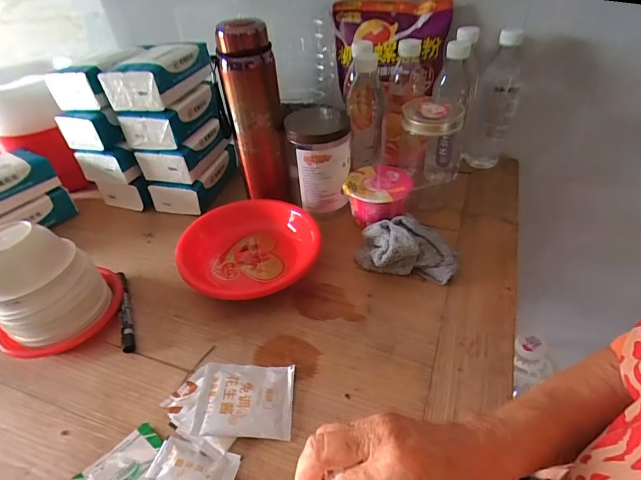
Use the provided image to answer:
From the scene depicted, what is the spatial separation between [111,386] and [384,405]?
299 mm

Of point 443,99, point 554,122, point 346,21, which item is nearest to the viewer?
point 443,99

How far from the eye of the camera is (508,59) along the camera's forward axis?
62.1 centimetres

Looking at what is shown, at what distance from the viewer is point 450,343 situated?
455mm

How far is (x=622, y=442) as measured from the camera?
243 millimetres

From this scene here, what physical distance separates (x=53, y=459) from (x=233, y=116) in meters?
0.45

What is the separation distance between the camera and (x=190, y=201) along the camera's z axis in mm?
645

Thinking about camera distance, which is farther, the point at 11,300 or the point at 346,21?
the point at 346,21

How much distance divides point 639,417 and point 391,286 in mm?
301

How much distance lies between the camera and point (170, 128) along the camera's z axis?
0.57 meters

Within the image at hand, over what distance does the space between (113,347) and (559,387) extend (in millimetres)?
463

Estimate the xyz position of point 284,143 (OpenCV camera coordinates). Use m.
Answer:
(-0.054, -0.146, 0.600)

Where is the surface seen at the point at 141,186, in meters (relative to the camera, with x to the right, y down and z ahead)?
(-0.294, -0.088, 0.652)

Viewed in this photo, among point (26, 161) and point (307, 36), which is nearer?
point (26, 161)

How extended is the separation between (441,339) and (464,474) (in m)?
0.24

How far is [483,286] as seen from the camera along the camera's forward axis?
1.700ft

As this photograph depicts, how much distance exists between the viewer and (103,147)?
23.75 inches

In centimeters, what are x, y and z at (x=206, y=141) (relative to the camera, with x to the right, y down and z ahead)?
(-18.4, -15.9, 64.0)

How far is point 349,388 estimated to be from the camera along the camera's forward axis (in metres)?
0.42

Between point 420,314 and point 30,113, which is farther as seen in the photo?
point 30,113

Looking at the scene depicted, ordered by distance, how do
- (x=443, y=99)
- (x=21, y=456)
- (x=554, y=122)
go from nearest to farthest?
(x=21, y=456) → (x=443, y=99) → (x=554, y=122)

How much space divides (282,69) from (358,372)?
64.9 cm

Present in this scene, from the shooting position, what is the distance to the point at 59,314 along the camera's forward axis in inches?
17.78
